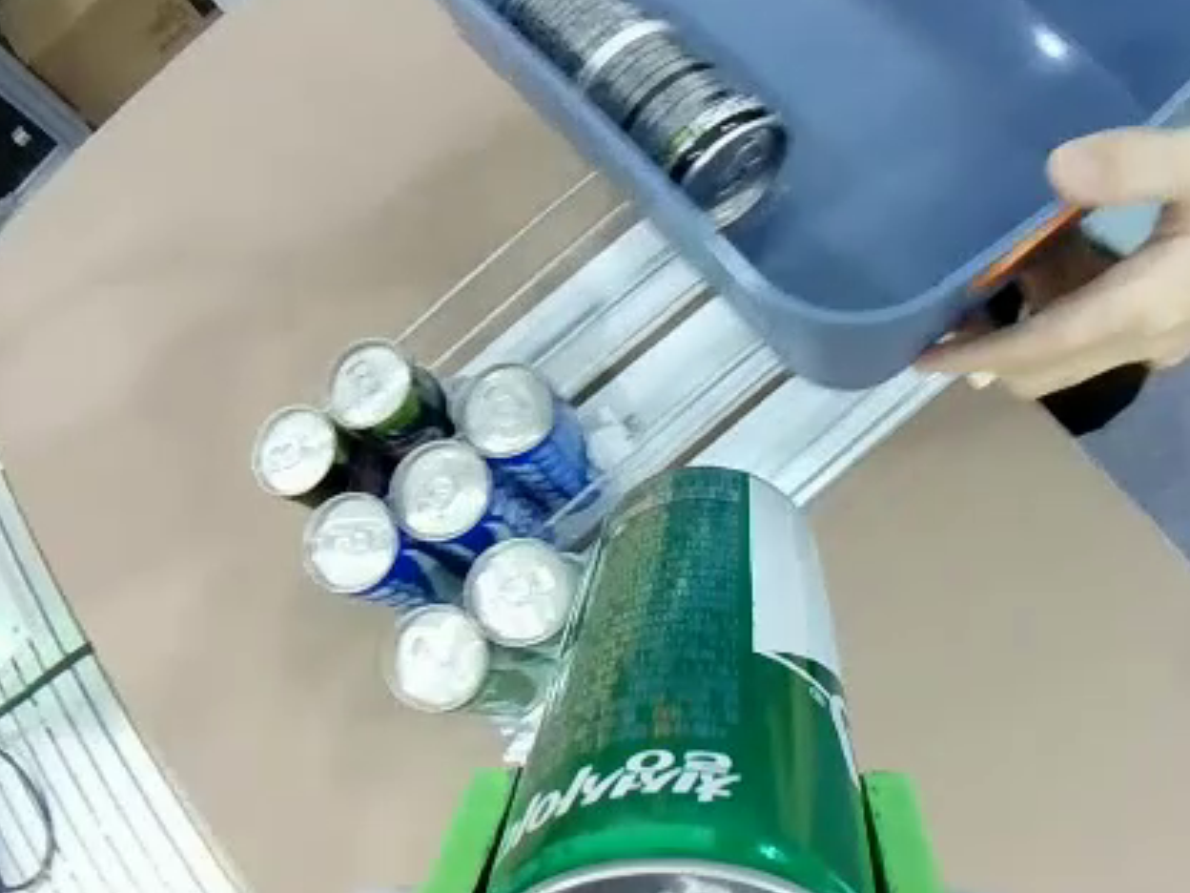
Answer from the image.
| the Pepsi can at pixel <527, 430> real width (centimetres) | 5 |
| closer to camera (the blue bin vs the Pepsi can at pixel <527, 430>) | blue bin |
